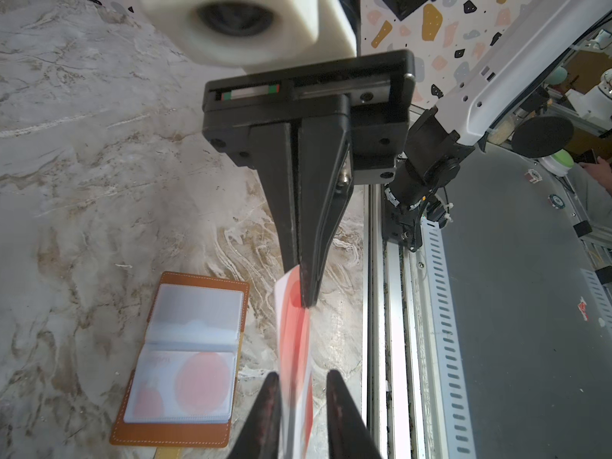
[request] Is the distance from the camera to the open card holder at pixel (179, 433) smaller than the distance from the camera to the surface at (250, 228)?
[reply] yes
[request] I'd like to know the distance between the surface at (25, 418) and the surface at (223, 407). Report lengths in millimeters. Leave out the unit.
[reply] 167
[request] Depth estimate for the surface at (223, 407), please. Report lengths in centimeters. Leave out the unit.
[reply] 25.2
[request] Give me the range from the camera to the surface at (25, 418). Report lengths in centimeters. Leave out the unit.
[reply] 21.6
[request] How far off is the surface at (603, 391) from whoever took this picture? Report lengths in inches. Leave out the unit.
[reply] 15.9
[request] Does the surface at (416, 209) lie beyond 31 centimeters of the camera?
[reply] yes
